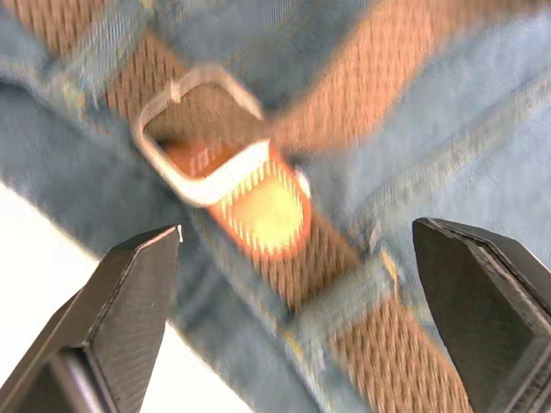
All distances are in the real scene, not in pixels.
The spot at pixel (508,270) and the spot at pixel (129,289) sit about 0.07 m from each other.
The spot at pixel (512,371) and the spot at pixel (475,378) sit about 0.01 m from each other.
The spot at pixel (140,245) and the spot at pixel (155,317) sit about 0.02 m from each other.
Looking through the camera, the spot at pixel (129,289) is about 0.07 m away.
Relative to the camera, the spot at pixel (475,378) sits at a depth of 0.07 m.
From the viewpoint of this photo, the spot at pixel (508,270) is 0.06 m away.
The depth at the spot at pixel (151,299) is 0.08 m.
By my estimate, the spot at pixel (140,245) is 0.08 m from the camera.
